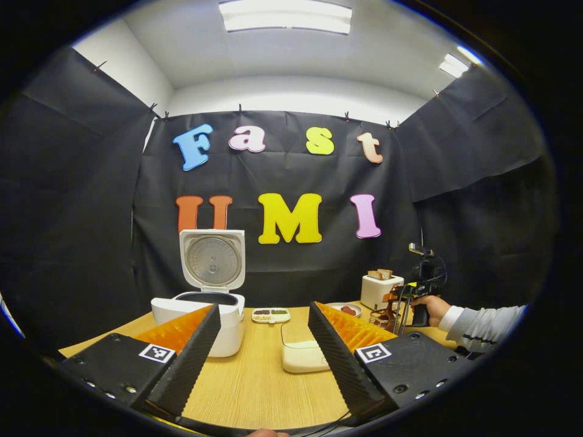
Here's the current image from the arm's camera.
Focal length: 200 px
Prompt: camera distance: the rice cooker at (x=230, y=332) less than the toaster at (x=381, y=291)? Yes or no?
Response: yes

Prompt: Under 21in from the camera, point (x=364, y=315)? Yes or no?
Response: no

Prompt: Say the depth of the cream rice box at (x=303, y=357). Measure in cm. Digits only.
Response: 34.6

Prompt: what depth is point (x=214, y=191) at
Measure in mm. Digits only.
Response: 996

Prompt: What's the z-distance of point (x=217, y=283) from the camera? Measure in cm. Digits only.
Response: 63.6

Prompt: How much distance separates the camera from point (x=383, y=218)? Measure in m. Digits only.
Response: 1.078

